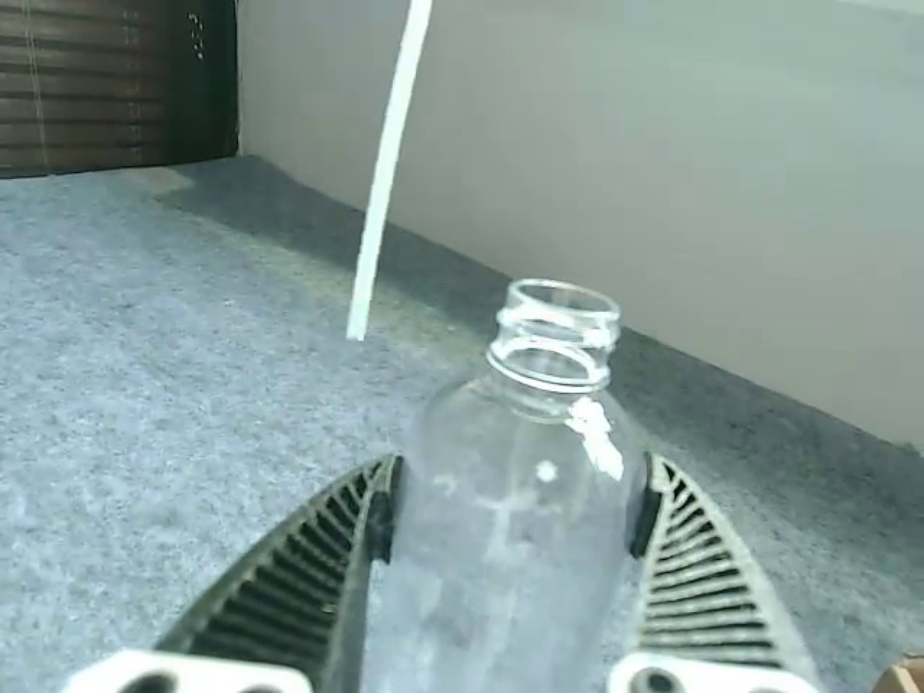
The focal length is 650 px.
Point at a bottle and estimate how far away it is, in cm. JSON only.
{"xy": [521, 487], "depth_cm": 10.7}
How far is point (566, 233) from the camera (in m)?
0.513
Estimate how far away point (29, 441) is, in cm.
29.9
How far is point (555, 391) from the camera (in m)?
0.109
